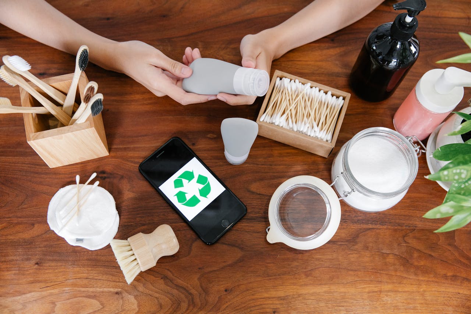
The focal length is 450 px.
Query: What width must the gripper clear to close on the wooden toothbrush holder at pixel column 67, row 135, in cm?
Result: 9.0 centimeters or so.
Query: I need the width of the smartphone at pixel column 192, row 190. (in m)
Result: I'd say 0.070 meters.
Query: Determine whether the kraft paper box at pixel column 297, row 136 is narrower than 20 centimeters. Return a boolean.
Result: true
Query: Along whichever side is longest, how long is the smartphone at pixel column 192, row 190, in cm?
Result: Roughly 14.0 centimeters.
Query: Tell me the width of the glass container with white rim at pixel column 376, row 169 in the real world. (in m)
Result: About 0.114 meters, judging by the image.
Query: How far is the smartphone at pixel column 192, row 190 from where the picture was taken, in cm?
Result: The depth is 58.6 centimeters.
